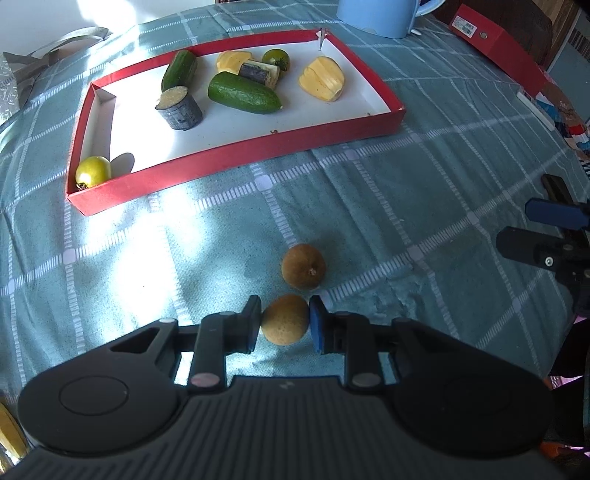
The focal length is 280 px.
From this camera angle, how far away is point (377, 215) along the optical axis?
0.718ft

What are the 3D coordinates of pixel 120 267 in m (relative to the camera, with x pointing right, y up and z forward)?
(-0.125, -0.025, 0.182)

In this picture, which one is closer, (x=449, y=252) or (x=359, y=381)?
(x=359, y=381)

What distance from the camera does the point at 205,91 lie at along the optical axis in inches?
10.43

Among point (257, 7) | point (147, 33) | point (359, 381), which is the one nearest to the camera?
point (359, 381)

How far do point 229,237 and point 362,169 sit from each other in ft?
0.435

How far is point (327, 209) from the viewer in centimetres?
21.7

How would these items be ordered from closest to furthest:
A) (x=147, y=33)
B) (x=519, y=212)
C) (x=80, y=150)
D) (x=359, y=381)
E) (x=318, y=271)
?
(x=359, y=381), (x=318, y=271), (x=80, y=150), (x=519, y=212), (x=147, y=33)

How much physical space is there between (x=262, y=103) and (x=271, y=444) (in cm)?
25.2

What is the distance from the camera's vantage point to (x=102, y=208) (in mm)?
195

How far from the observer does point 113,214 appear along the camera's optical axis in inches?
7.83

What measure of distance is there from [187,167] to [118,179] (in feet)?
0.179

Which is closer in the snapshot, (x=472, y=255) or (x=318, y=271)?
(x=318, y=271)

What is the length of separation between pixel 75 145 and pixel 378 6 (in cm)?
51.2

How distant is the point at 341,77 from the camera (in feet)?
0.806

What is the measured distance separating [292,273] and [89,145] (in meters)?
0.242

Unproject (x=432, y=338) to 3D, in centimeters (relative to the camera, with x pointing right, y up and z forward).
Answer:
(5.1, -3.6, 8.0)

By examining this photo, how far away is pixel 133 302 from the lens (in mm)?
172

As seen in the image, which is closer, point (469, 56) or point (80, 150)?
point (80, 150)

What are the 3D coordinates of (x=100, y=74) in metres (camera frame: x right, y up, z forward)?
(-0.277, 0.239, 0.290)

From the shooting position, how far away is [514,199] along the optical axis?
0.249 m

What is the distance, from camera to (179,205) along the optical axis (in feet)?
0.686

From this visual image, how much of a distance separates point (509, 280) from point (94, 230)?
15.19 inches
